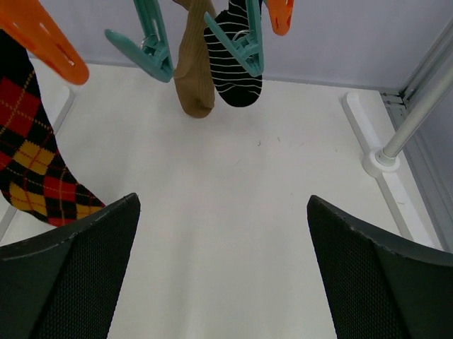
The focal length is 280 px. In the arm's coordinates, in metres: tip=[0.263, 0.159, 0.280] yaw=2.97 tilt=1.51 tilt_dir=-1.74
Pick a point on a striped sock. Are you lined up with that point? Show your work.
Striped sock: at (238, 87)
Where the gripper would land if lowered straight down: (217, 303)
Offset right in the image ≈ 0.018 m
Offset up in the image ≈ 0.225 m
Image right, in the arm's axes = (cos(yaw), sin(yaw)) = (cos(2.97), sin(2.97)) = (-0.985, 0.171)
Image up, in the arm's axes = (-sin(yaw), cos(yaw)) = (-0.171, -0.985)
Move = offset right × image right + offset up × image up = 0.018 × (-0.985, 0.171) + 0.225 × (-0.171, -0.985) = (-0.056, -0.219) m
Goal = tip + move = (0.263, 0.159) + (-0.056, -0.219) = (0.207, -0.060) m
Distance to move = √((-0.056)² + (-0.219)²) = 0.226 m
Lined up (within 0.02 m)? 0.226 ≥ 0.02, so no
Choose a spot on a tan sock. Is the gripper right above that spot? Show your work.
Tan sock: at (192, 77)
Where the gripper would land if lowered straight down: (217, 303)
Offset right in the image ≈ -0.051 m
Offset up in the image ≈ 0.315 m
Image right, in the arm's axes = (cos(yaw), sin(yaw)) = (cos(2.97), sin(2.97)) = (-0.985, 0.171)
Image up, in the arm's axes = (-sin(yaw), cos(yaw)) = (-0.171, -0.985)
Move = offset right × image right + offset up × image up = -0.051 × (-0.985, 0.171) + 0.315 × (-0.171, -0.985) = (-0.004, -0.319) m
Goal = tip + move = (0.263, 0.159) + (-0.004, -0.319) = (0.259, -0.160) m
Distance to move = √((-0.004)² + (-0.319)²) = 0.319 m
Lined up (within 0.02 m)? 0.319 ≥ 0.02, so no
